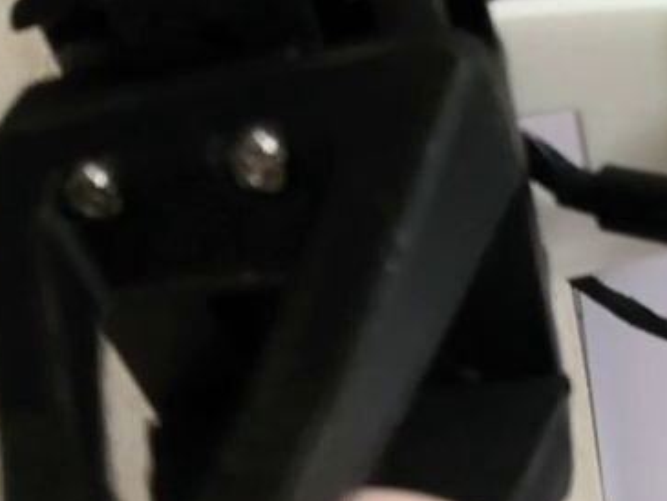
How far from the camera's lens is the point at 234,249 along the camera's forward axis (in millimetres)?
102

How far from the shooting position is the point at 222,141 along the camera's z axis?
97 mm

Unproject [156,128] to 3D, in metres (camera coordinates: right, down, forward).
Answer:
(-0.019, -0.013, 0.100)

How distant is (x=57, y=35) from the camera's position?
0.121 metres

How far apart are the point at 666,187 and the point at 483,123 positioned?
4.5cm

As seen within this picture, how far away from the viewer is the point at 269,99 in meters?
0.096

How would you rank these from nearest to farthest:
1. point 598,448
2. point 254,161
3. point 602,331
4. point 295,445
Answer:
point 295,445, point 254,161, point 598,448, point 602,331

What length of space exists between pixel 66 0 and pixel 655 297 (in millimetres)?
864

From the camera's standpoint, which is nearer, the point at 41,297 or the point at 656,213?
the point at 41,297

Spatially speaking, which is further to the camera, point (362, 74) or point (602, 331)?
point (602, 331)

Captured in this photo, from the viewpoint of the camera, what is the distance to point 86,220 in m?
0.105

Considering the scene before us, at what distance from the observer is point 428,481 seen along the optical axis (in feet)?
0.419

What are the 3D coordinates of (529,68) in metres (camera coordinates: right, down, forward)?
(0.028, -0.026, 0.131)

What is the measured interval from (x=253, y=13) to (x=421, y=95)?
0.084ft

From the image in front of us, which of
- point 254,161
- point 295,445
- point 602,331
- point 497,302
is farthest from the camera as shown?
point 602,331

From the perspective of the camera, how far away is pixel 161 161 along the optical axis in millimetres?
100

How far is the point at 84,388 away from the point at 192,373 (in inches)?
1.73

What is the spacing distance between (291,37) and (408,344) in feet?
0.128

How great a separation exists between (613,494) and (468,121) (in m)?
0.809

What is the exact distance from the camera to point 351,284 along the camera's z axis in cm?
8.2

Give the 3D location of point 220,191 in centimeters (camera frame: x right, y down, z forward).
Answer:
(-1.2, -0.6, 9.9)

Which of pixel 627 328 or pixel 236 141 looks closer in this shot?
pixel 236 141

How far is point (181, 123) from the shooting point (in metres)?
0.099
